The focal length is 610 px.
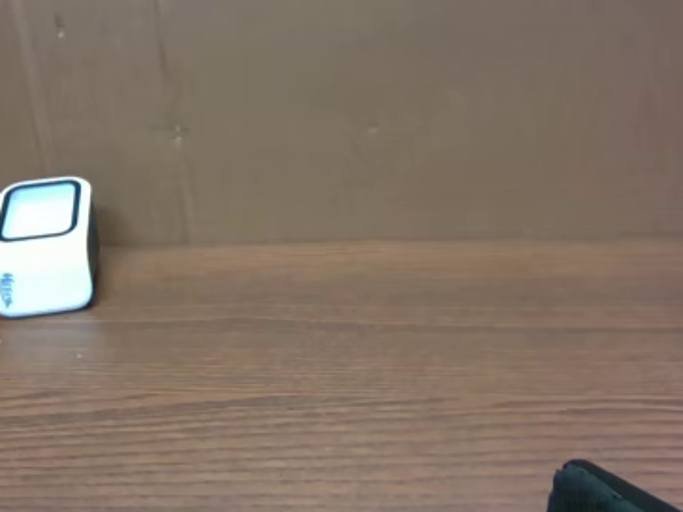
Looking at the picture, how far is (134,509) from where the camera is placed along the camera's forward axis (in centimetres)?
31.6

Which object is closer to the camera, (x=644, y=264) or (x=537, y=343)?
(x=537, y=343)

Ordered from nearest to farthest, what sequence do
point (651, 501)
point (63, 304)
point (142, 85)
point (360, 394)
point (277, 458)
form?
point (651, 501) < point (277, 458) < point (360, 394) < point (63, 304) < point (142, 85)

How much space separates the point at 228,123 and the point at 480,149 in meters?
0.240

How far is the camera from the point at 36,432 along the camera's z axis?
371 millimetres

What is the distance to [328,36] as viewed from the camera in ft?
1.814

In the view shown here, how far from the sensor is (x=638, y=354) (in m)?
0.451

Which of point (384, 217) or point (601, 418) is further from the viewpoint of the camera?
point (384, 217)

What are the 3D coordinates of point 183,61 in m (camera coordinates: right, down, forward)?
(-0.149, -0.183, 0.561)

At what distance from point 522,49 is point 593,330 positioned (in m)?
0.250

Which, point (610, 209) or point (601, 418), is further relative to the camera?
point (610, 209)

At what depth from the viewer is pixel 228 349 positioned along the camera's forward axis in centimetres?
45.8

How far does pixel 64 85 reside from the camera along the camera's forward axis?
57.0cm

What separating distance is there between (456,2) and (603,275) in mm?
267

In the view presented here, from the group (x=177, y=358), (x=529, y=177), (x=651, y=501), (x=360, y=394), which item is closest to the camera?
(x=651, y=501)

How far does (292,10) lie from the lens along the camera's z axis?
544 mm

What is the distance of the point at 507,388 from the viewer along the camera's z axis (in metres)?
0.416

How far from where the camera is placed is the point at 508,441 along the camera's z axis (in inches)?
14.55

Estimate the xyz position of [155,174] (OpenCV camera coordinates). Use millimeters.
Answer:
(-191, -84, 608)

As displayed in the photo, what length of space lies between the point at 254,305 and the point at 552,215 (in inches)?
12.04

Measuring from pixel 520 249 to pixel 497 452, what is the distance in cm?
29.1

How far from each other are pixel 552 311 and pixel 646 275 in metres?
0.110

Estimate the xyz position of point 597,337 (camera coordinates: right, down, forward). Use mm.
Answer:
(184, 60, 471)
